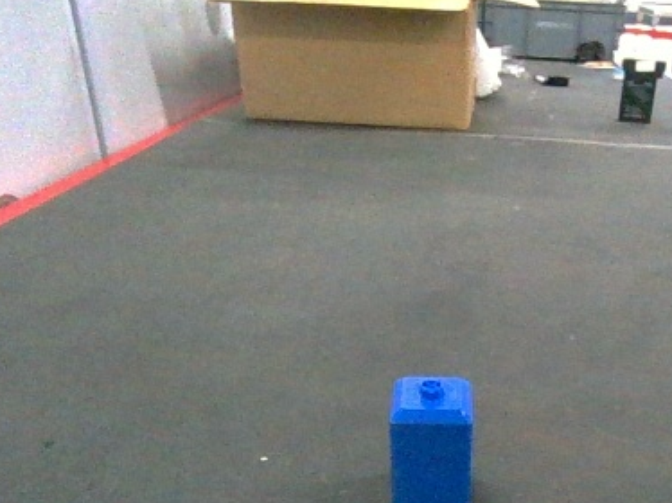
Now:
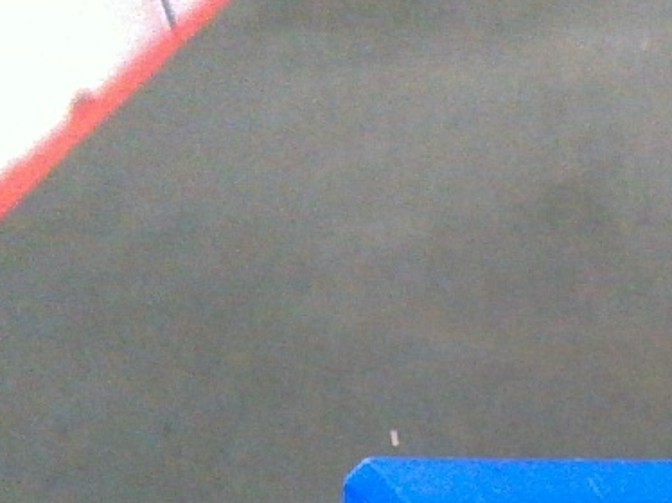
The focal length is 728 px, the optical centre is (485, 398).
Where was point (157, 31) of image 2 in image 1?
[89, 160]
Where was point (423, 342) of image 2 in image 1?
[300, 392]
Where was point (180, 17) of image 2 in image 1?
[112, 151]
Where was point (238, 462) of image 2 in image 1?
[113, 470]
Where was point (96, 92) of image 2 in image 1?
[19, 197]
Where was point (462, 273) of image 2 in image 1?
[342, 348]
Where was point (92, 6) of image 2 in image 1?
[32, 125]
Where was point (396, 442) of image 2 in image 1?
[265, 461]
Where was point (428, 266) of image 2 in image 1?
[312, 341]
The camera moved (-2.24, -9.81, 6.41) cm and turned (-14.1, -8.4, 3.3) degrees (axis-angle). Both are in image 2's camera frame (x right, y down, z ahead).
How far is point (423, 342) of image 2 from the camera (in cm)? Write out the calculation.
In image 1: (300, 392)
Lens distortion: small
With the camera's turn undone = (300, 392) rotated by (14.1, 8.4, -3.3) degrees = (402, 219)
Shift in y = 219 - 342 = -123 px
Pixels from centre = 219 - 398 = -179 px
Depth = (focal length × move down - pixels from centre × move ahead) / shift = (728 × (-9.81) - (-179) × 6.41) / (-123) = (-7141.68 - (-1147.39)) / (-123) = -5994.29 / (-123) = 48.7 cm
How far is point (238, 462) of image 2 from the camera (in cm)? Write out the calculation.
In image 1: (113, 470)
Lens distortion: small
With the camera's turn undone = (113, 470) rotated by (14.1, 8.4, -3.3) degrees = (238, 308)
Shift in y = 308 - 462 = -154 px
Pixels from centre = 308 - 398 = -90 px
Depth = (focal length × move down - pixels from centre × move ahead) / shift = (728 × (-9.81) - (-90) × 6.41) / (-154) = (-7141.68 - (-576.9)) / (-154) = -6564.78 / (-154) = 42.6 cm
